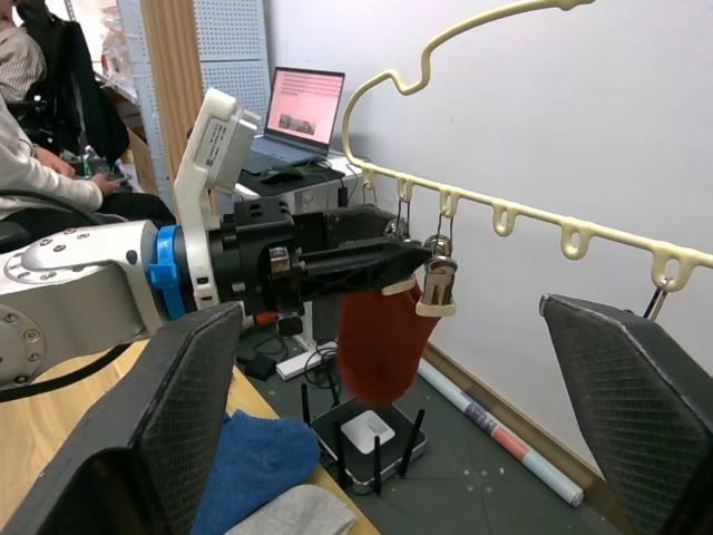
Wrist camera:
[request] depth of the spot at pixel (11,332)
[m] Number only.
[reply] 0.187
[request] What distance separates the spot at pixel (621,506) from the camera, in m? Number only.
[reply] 0.076
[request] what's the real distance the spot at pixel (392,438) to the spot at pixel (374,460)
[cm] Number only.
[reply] 11.1
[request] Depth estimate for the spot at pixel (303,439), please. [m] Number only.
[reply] 0.359
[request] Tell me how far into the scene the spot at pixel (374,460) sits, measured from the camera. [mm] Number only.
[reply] 942
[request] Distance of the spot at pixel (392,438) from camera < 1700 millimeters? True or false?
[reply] true
